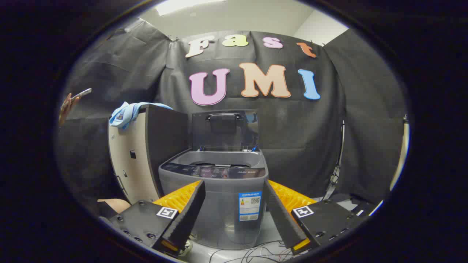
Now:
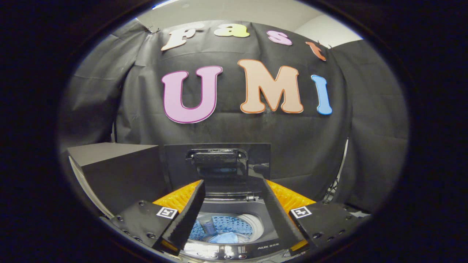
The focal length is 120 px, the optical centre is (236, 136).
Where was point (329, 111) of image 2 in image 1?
[317, 96]
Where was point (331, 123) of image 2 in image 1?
[320, 106]
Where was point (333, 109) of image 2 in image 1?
[321, 94]
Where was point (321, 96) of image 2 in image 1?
[308, 85]
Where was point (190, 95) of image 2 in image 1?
[209, 87]
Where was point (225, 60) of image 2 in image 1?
[231, 64]
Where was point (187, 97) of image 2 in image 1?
[207, 89]
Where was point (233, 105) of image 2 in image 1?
[238, 92]
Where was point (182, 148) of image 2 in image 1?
[203, 115]
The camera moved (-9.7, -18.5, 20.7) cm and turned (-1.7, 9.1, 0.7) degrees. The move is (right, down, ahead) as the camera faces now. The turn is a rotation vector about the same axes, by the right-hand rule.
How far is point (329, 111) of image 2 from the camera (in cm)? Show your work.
Same point in image 1: (317, 96)
Lens distortion: too large to triangulate
Depth by eye ≈ 55.3 cm
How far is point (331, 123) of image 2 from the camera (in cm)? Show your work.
Same point in image 1: (320, 106)
Lens distortion: too large to triangulate
Depth by eye ≈ 56.4 cm
